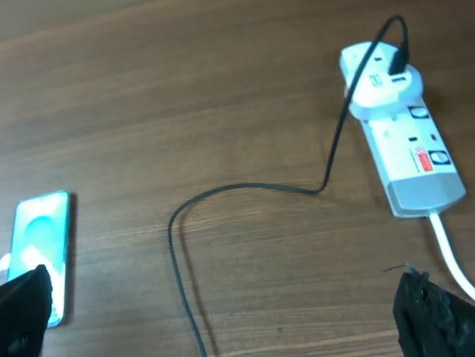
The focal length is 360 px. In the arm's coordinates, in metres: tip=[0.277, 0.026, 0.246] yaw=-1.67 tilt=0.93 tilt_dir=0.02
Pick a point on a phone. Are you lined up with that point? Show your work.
Phone: pixel (43, 215)
Going straight down, the gripper lands at: (270, 332)
Gap right in the picture ≈ -0.254 m
Gap up in the picture ≈ 0.121 m
Picture right, in the arm's axes = (cos(yaw), sin(yaw)) = (cos(-1.67), sin(-1.67)) = (-0.099, -0.995)
Picture up, in the arm's axes = (-sin(yaw), cos(yaw)) = (0.995, -0.099)
Move = gap right × picture right + gap up × picture up = -0.254 × (-0.099, -0.995) + 0.121 × (0.995, -0.099) = (0.146, 0.241) m
Goal = tip + move = (0.277, 0.026) + (0.146, 0.241) = (0.423, 0.267) m
Length of the move = √(0.146² + 0.241²) = 0.282 m
Lined up (within 0.02 m)? 0.282 ≥ 0.02, so no
